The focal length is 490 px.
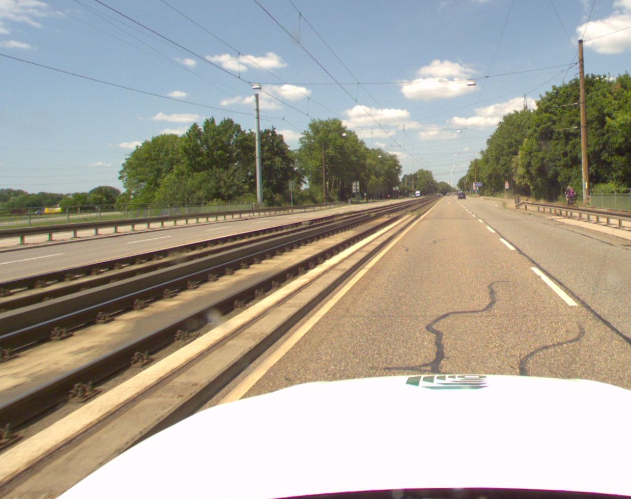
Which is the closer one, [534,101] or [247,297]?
[247,297]

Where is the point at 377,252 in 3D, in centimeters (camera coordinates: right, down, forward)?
(158, 8, 1214)

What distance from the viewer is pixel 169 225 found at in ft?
110

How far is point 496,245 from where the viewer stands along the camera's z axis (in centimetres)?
1252

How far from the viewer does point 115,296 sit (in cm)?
855

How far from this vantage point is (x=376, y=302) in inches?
272

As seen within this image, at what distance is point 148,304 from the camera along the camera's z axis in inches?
311

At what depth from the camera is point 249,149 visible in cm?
5887

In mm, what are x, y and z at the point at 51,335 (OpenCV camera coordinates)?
(-2708, 862, 6382)

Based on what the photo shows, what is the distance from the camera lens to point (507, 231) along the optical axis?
16.4 metres

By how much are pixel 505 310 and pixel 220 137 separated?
177ft

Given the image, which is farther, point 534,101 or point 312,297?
point 534,101

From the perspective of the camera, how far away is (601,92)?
31.9 m

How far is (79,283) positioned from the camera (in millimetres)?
10557

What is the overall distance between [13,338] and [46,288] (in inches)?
180

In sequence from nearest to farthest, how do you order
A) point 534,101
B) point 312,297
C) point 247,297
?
1. point 312,297
2. point 247,297
3. point 534,101

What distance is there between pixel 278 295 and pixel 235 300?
1.78 ft

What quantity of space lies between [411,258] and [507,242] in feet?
13.6

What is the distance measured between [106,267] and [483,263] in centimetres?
814

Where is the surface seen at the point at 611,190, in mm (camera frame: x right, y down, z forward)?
(19873, -3698, 29580)

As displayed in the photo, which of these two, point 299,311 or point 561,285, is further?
point 561,285

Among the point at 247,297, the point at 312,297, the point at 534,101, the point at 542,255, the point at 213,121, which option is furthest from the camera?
the point at 213,121

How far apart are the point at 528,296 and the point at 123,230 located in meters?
26.2
